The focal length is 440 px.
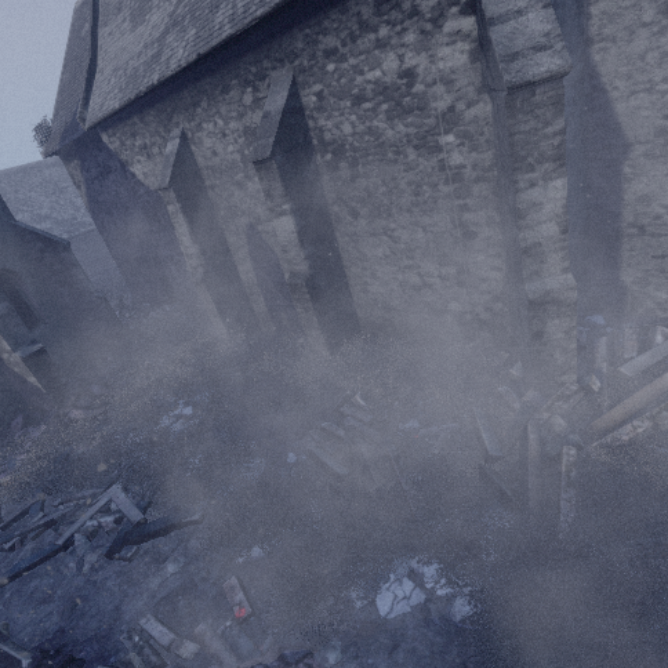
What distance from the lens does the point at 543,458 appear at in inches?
233

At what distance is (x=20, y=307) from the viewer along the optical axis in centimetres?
1279

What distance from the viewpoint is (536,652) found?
12.8ft

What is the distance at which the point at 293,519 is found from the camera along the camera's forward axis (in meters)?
6.18

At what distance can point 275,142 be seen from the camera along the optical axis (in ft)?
28.1

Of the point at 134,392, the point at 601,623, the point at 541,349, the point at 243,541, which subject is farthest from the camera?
the point at 134,392

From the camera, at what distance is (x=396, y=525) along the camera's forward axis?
5.47 m

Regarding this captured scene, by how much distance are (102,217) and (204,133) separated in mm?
10514

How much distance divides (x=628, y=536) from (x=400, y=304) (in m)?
5.99

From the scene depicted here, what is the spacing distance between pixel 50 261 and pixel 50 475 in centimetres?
752

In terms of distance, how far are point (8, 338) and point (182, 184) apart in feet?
19.1

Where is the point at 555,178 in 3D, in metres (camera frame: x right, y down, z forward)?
(2.75, -1.90, 5.70)

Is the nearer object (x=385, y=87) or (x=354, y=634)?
(x=354, y=634)

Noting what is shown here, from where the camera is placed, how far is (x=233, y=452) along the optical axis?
798 centimetres

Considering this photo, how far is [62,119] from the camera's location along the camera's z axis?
17.7 metres

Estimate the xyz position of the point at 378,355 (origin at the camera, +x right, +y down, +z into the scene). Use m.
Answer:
(1.00, 0.53, 9.94)

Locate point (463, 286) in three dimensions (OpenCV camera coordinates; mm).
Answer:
(2442, -858, 8507)

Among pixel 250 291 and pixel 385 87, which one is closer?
pixel 385 87

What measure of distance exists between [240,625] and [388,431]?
348 cm

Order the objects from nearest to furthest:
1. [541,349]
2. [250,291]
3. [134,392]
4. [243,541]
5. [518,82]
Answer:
[518,82] → [243,541] → [541,349] → [134,392] → [250,291]

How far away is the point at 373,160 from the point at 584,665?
7.92 metres

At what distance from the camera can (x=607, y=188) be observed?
8421mm
